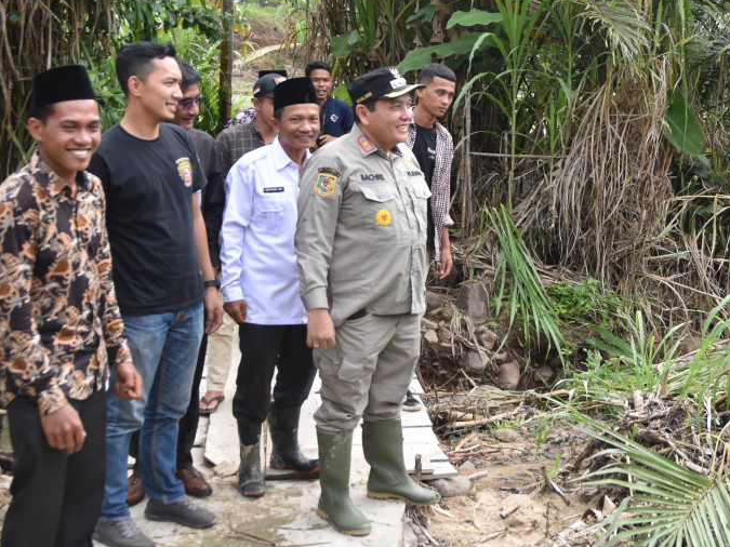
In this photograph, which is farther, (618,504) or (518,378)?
(518,378)

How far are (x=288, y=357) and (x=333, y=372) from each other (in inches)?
17.5

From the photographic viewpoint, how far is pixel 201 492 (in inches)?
161

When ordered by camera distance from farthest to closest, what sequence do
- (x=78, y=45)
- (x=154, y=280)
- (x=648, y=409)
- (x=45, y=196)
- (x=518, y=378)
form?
1. (x=518, y=378)
2. (x=78, y=45)
3. (x=648, y=409)
4. (x=154, y=280)
5. (x=45, y=196)

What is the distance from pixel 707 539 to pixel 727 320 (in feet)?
5.13

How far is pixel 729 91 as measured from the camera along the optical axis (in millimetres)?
7226

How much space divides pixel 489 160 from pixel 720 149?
189 cm

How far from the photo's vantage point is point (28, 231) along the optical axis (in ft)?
9.10

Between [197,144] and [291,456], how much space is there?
1504mm

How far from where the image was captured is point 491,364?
630 cm

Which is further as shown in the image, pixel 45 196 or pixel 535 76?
pixel 535 76

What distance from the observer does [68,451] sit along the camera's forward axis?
2.85 metres

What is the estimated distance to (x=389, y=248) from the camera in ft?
12.0

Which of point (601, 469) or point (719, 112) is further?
point (719, 112)

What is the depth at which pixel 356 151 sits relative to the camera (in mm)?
3678

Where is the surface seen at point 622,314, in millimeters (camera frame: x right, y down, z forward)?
(1834, 292, 6412)

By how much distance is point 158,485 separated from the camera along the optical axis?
3.76 metres

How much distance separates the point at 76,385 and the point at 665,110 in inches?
192

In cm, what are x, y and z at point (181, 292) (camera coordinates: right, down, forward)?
(-68, 7, 352)

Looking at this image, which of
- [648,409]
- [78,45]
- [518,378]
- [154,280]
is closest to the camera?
[154,280]

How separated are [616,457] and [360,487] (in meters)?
1.17

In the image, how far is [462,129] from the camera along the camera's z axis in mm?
6833

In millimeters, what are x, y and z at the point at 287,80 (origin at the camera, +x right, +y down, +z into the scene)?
(-341, -855, 4074)
